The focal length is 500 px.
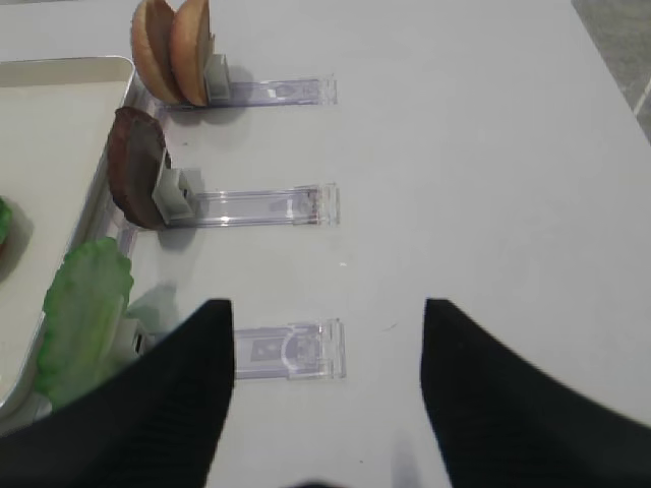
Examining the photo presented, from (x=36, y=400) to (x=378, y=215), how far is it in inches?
10.78

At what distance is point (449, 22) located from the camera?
0.571 m

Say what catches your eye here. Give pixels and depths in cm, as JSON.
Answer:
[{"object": "lettuce leaf", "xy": [87, 315], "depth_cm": 27.8}]

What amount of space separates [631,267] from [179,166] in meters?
0.375

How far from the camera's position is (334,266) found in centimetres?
37.8

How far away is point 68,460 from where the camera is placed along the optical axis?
0.057 m

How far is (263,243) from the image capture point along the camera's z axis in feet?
1.291

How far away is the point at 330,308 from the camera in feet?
1.172

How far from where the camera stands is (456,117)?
1.555 feet

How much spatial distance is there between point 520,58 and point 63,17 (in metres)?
0.529

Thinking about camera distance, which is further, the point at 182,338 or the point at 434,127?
the point at 434,127

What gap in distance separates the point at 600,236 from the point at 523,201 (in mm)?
62

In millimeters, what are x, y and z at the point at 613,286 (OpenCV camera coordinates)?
(206, 42, 362)

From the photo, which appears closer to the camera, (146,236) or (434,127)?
(146,236)

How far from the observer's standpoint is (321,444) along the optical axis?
30.2cm

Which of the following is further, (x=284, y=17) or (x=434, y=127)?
(x=284, y=17)

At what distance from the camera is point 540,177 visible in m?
0.426

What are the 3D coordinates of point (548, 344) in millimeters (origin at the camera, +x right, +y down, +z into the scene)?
(149, 78, 337)
